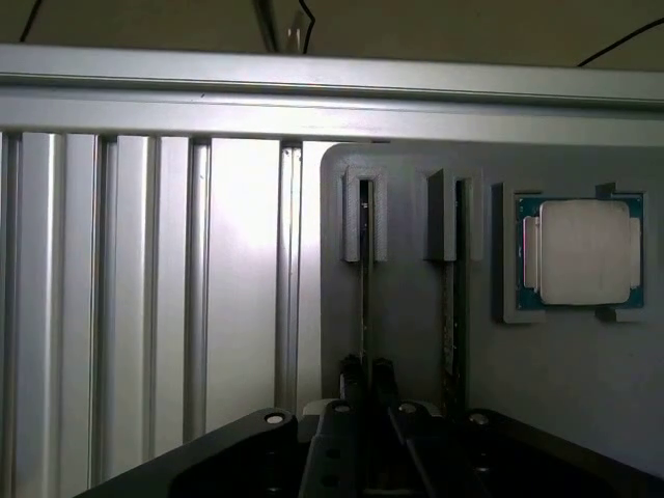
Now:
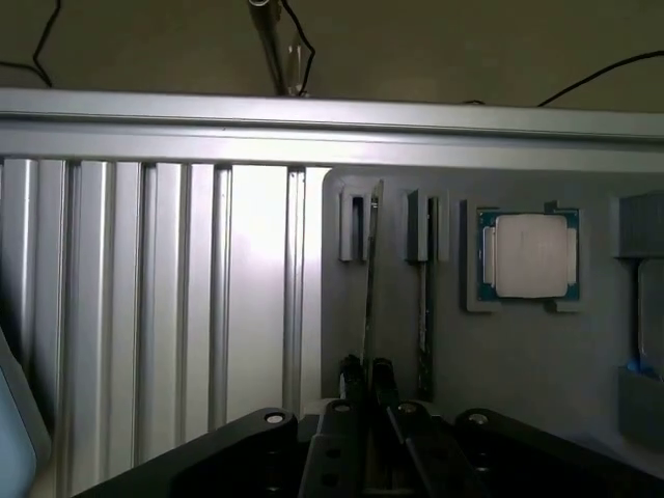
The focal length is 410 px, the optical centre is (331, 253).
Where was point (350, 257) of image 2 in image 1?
[356, 257]
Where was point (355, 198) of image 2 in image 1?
[362, 181]
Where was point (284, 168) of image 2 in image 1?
[276, 143]
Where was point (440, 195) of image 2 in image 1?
[472, 177]
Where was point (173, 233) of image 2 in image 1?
[139, 223]
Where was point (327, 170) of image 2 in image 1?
[328, 146]
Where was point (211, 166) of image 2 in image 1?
[185, 140]
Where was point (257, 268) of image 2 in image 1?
[243, 262]
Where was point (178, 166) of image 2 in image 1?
[145, 140]
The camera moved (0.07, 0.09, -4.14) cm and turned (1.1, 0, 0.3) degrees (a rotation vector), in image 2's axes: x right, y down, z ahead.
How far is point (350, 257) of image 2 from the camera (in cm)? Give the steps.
In image 1: (356, 257)
Lens distortion: small
Corrected for the turn = (356, 257) rotated by (-1.1, 0, -0.3) degrees = (356, 265)
Disparity in y = 265 - 257 = 8 px, too small to triangulate
Depth by eye: about 18.9 cm
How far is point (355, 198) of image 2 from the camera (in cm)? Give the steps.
In image 1: (362, 181)
Lens distortion: small
Corrected for the turn = (362, 181) rotated by (-1.1, 0, -0.3) degrees = (362, 189)
Disparity in y = 189 - 198 = -9 px, too small to triangulate
Depth by eye: about 19.5 cm
